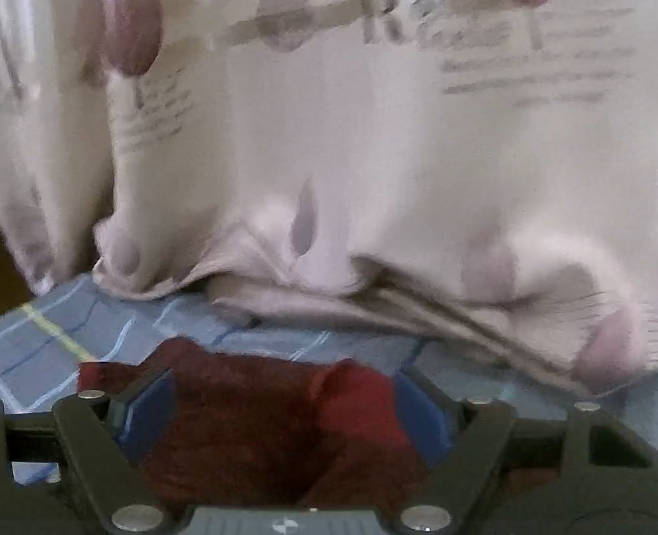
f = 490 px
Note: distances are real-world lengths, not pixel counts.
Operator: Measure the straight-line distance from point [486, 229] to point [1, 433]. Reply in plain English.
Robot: Best guess: 378mm.
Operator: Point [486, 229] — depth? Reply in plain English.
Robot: Maybe 391mm.
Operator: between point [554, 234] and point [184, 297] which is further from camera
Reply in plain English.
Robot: The farther one is point [184, 297].
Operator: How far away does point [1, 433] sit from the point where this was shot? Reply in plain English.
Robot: Around 66mm.
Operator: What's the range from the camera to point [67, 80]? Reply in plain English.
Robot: Its depth is about 598mm.
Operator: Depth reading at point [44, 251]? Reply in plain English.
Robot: Point [44, 251] sits about 1085mm away.
